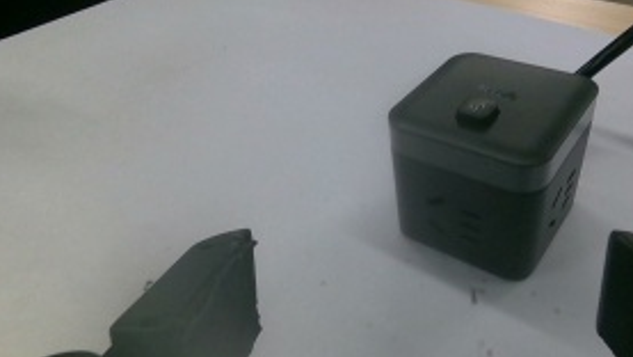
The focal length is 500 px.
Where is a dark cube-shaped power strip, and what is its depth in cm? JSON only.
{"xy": [492, 161], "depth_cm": 15.5}
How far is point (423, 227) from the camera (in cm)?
19.5
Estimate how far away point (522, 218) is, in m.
0.165
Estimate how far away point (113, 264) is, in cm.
21.6
